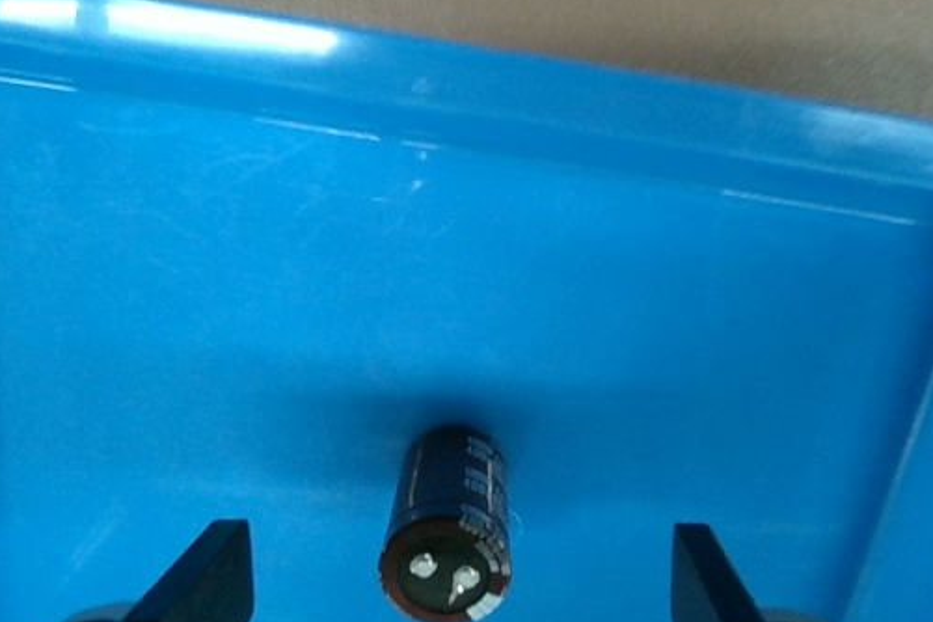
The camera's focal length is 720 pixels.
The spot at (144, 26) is 0.036 m above the work surface.
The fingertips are 0.046 m off the work surface.
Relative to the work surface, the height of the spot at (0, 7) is 0.037 m.
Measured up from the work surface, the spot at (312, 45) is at 0.035 m.
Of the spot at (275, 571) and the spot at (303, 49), the spot at (303, 49) is higher.
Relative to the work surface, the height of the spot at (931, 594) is 0.020 m.
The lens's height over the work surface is 0.185 m.
